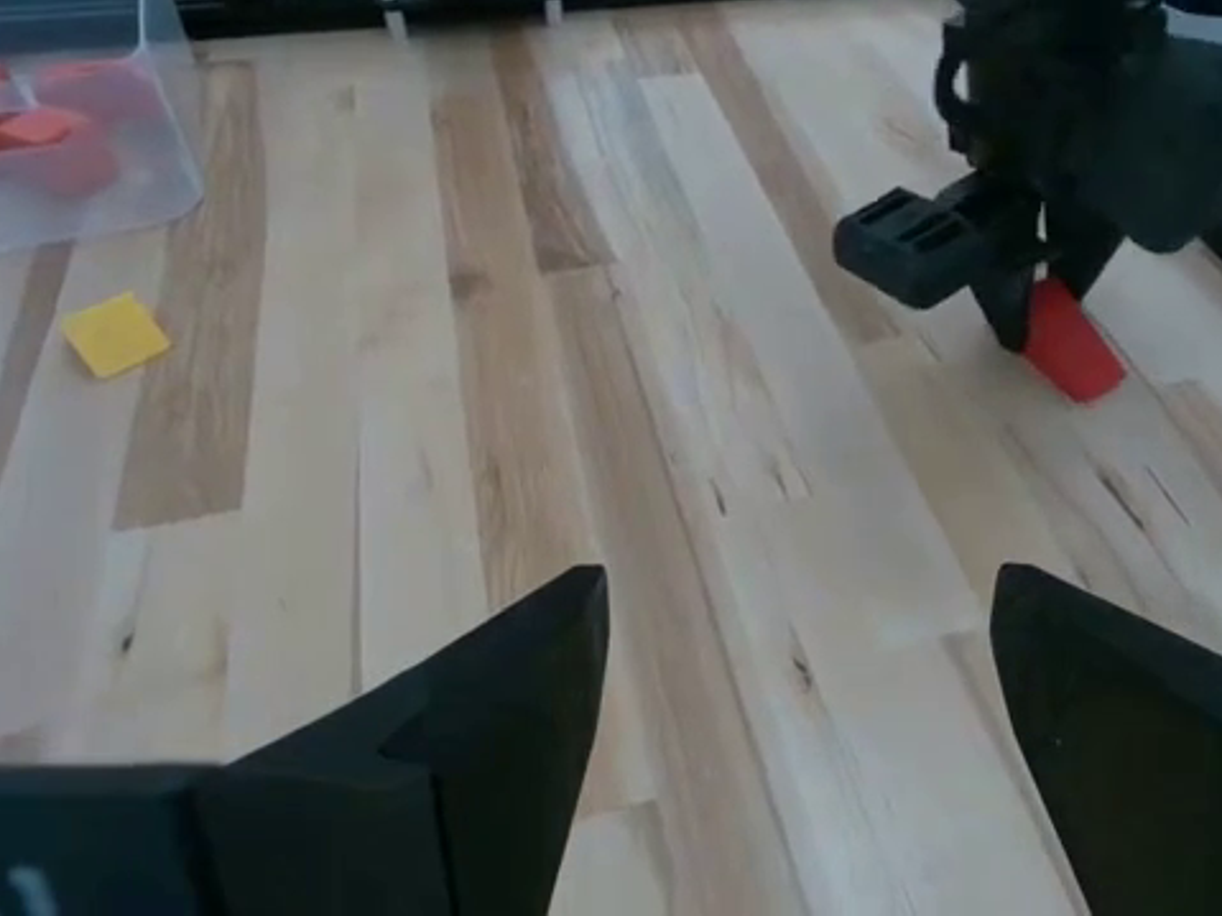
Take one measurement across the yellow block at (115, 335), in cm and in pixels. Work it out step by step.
Physical size ≈ 3.0 cm
Edges: (101, 305), (131, 367)
Apparent size = √((131 − 101)² + (367 − 305)²) = 69 px
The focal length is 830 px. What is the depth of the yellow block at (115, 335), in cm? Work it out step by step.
Distance from the camera = focal length × physical size / apparent size = 830 × 3.0 / 69 = 36.1 cm
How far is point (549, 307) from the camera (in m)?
0.40
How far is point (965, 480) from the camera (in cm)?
34.3
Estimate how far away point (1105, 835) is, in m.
0.08
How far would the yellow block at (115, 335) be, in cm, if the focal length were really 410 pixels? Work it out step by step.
Distance from the camera = focal length × physical size / apparent size = 410 × 3.0 / 69 = 17.8 cm
